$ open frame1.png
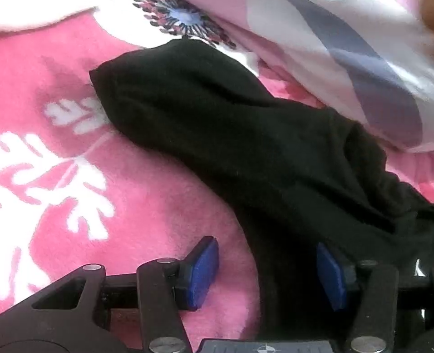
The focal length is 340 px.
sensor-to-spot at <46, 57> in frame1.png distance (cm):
20.4
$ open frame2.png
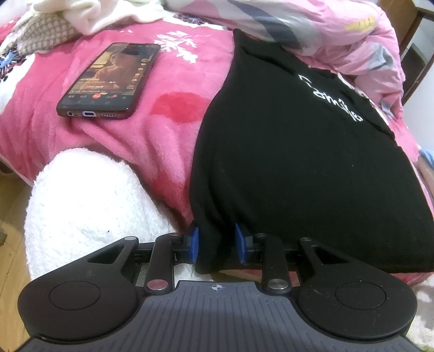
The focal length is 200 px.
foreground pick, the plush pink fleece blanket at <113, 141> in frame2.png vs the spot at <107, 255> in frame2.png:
spot at <107, 255> in frame2.png
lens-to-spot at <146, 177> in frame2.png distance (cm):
15.4
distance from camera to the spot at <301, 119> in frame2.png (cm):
22.5
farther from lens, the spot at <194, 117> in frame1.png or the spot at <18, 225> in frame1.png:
spot at <194, 117> in frame1.png
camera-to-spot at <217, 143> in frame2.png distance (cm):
15.8
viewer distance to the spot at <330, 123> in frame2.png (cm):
25.7
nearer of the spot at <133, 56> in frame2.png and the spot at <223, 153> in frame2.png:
spot at <223, 153> in frame2.png
